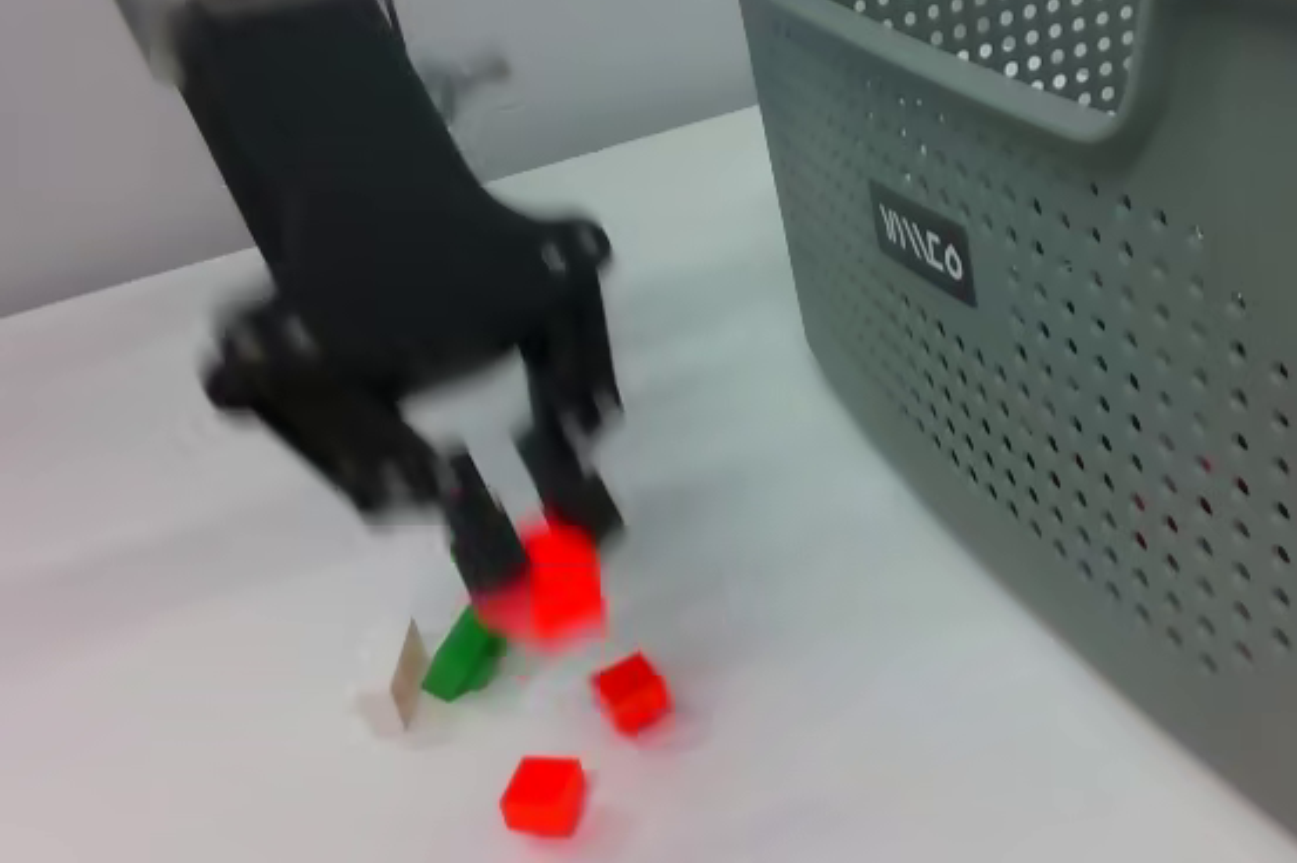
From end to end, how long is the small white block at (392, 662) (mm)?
Somewhere around 32 mm.
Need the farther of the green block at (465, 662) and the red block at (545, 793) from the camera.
I'd go with the green block.
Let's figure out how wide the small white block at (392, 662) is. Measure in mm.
Best guess: 16 mm.
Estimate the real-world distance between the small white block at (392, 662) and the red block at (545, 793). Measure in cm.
The distance is about 8.0 cm.
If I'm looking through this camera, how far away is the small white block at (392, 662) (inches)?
The camera is 16.0 in from the small white block at (392, 662).
